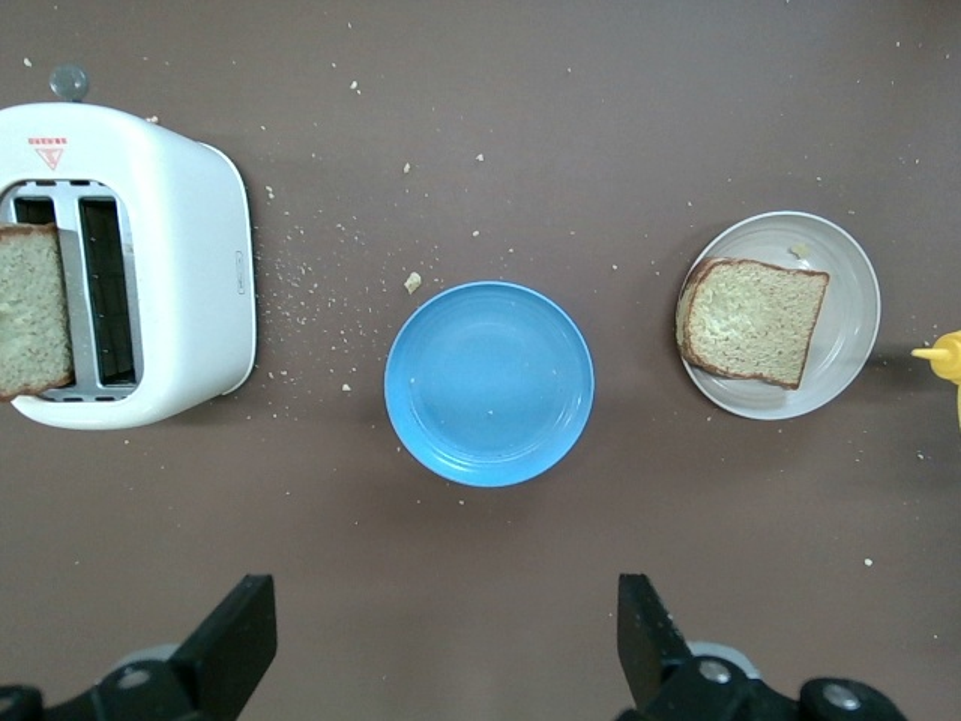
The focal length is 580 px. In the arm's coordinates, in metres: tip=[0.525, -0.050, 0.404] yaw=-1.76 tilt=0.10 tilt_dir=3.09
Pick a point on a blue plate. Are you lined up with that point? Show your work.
Blue plate: pixel (488, 382)
Spot straight below the gripper: (468, 353)
Offset right in the picture ≈ 0.019 m
Offset up in the picture ≈ -0.029 m
Picture right, in the arm's axes = (cos(yaw), sin(yaw)) = (cos(-1.76), sin(-1.76)) = (-0.188, -0.982)
Picture up, in the arm's axes = (-sin(yaw), cos(yaw)) = (0.982, -0.188)
Move = offset right · picture right + offset up · picture up = 0.019 · (-0.188, -0.982) + (-0.029) · (0.982, -0.188) = (-0.032, -0.013) m
Goal = tip + move = (0.525, -0.050) + (-0.032, -0.013) = (0.493, -0.063) m
Length of the move = √((-0.032)² + (-0.013)²) = 0.035 m
Lined up (within 0.02 m)? 0.035 ≥ 0.02, so no
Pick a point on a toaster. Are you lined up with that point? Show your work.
Toaster: pixel (144, 202)
Spot straight below the gripper: (468, 353)
Offset right in the picture ≈ -0.209 m
Offset up in the picture ≈ 0.133 m
Picture right, in the arm's axes = (cos(yaw), sin(yaw)) = (cos(-1.76), sin(-1.76)) = (-0.188, -0.982)
Picture up, in the arm's axes = (-sin(yaw), cos(yaw)) = (0.982, -0.188)
Move = offset right · picture right + offset up · picture up = -0.209 · (-0.188, -0.982) + 0.133 · (0.982, -0.188) = (0.170, 0.180) m
Goal = tip + move = (0.525, -0.050) + (0.170, 0.180) = (0.695, 0.130) m
Length of the move = √(0.170² + 0.180²) = 0.248 m
Lined up (within 0.02 m)? 0.248 ≥ 0.02, so no
